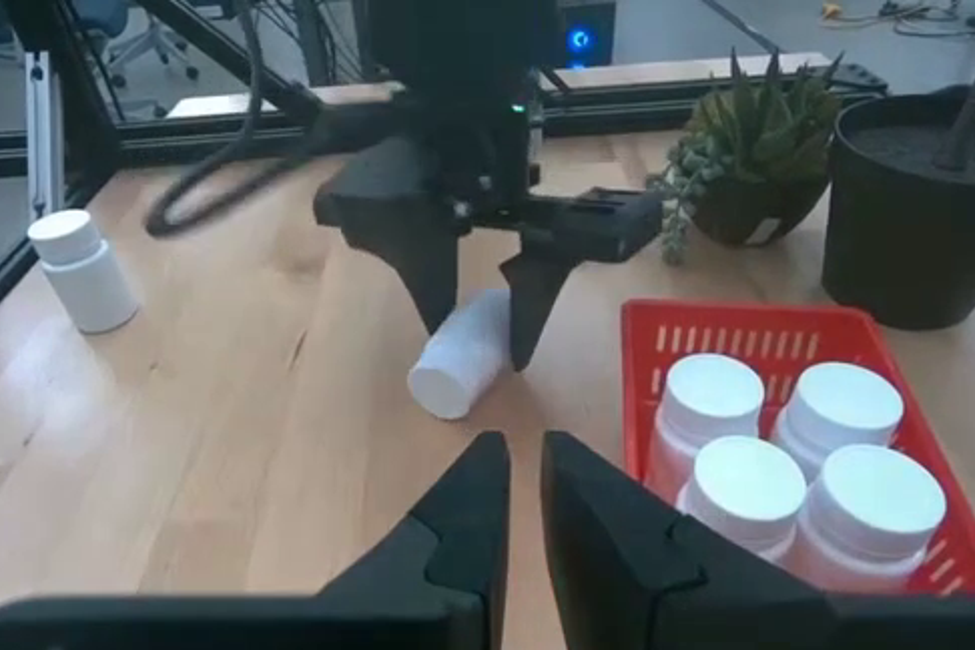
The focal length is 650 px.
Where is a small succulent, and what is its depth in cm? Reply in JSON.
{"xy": [757, 131], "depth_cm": 38.9}
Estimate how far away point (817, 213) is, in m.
0.47
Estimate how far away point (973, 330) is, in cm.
37.1
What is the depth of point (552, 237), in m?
0.28
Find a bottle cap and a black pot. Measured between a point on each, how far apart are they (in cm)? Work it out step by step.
Bottle cap: pixel (877, 500), depth ≈ 20.5 cm
Black pot: pixel (931, 237), depth ≈ 32.8 cm
Difference across the image ≈ 15.1 cm
Depth difference = 32.8 − 20.5 = 12.3 cm
Distance = √(difference across the image² + depth difference²) = √(15.1² + 12.3²) = 19.5 cm
